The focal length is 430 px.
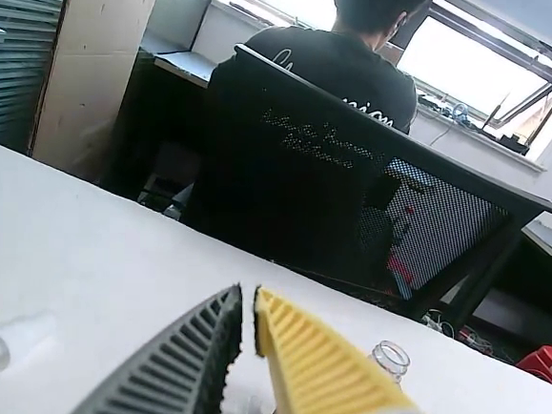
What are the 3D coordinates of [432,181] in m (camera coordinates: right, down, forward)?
(0.213, -0.034, 0.586)

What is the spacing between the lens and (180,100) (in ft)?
5.735

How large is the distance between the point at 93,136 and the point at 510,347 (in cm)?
219.0

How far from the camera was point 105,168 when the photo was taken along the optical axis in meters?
1.649

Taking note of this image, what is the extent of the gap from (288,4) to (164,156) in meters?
0.994

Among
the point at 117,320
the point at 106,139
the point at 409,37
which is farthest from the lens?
the point at 409,37

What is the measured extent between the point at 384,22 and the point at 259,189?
405 millimetres

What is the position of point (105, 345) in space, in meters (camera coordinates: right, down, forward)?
(-0.115, 0.094, 0.294)

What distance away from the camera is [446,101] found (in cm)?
221.4

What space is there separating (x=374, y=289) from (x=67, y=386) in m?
0.558

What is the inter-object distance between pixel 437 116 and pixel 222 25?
117.7cm

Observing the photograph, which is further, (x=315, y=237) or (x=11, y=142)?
(x=11, y=142)

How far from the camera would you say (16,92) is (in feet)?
3.144

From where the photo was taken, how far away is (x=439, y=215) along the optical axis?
0.627 m

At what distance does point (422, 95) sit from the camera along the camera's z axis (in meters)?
2.217

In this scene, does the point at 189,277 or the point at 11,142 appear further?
the point at 11,142

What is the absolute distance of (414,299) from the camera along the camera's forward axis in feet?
2.434

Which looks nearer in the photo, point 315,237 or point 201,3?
point 315,237

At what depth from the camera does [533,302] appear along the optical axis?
84.72 inches

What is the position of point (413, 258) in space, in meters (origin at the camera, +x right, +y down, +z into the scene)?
(0.221, 0.084, 0.692)

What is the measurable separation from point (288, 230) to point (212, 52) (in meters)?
1.753

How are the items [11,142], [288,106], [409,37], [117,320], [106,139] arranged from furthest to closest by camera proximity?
[409,37]
[106,139]
[11,142]
[288,106]
[117,320]

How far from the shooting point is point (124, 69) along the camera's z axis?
1386 millimetres
